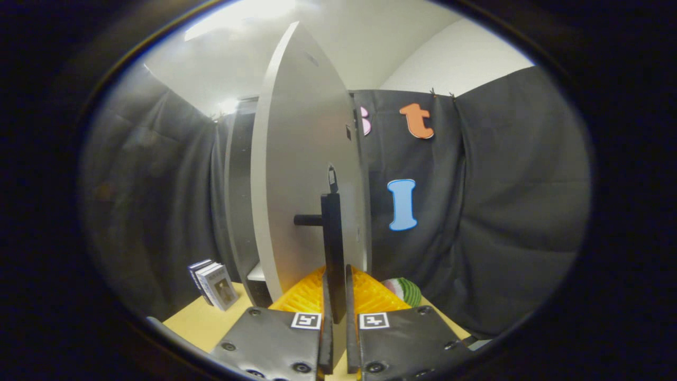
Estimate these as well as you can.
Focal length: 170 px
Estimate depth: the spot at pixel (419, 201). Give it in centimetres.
92.1 centimetres
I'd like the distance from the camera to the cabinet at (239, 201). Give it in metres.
0.439 metres
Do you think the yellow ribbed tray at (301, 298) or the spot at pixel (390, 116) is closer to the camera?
the yellow ribbed tray at (301, 298)
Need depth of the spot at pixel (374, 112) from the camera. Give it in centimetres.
90.7 centimetres
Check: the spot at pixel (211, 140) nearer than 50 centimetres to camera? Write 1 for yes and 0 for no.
0
